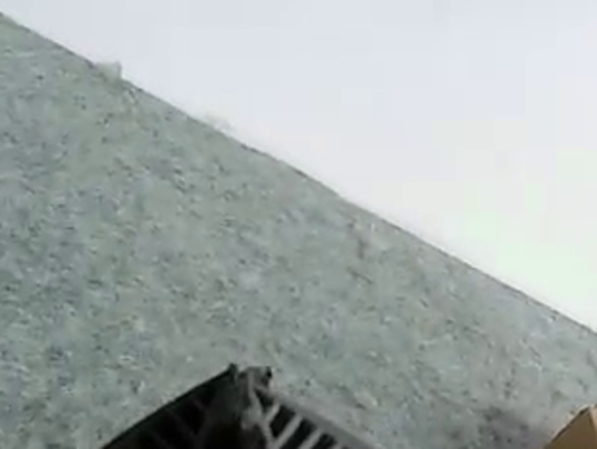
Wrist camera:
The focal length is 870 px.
Along the viewing direction, how far away is the point at (247, 182)? No need to be exact. Don't use digits. Answer: forty-four centimetres
How far are the point at (45, 47) and the point at (220, 422) from each other? No need to be exact. Don't use digits. Answer: thirty-six centimetres
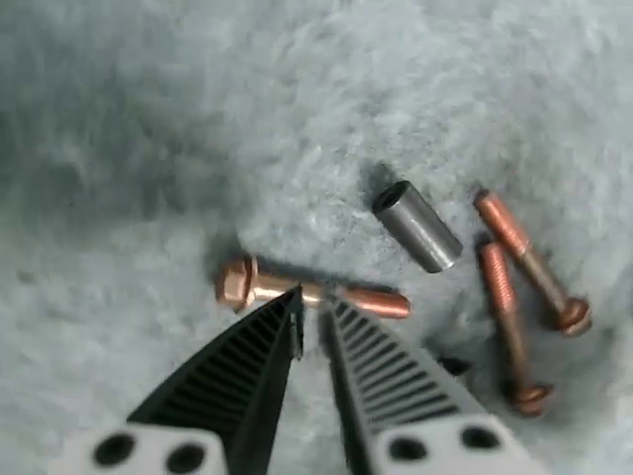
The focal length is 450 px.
Along the viewing direction, how far away is the point at (165, 332)? No need to be exact. Don't use digits. Answer: fifteen centimetres
How far are the point at (198, 267) and the point at (587, 345) from each other? No need to be exact. Don't use digits. Answer: nineteen centimetres
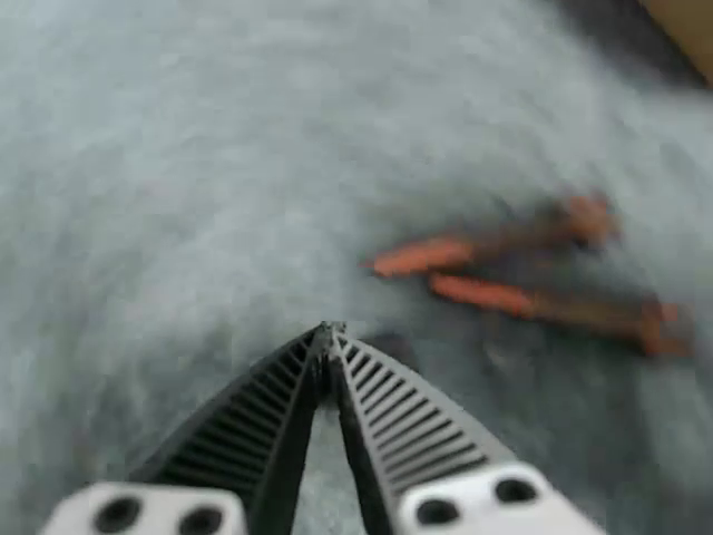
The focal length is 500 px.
Along the viewing direction, how far away is the point at (652, 237)? No need to be exact. Don't use digits. Answer: seventeen centimetres
How far are the point at (208, 93) and the point at (652, 237) from each other? No need to be exact. Don't use digits. Answer: eighteen centimetres
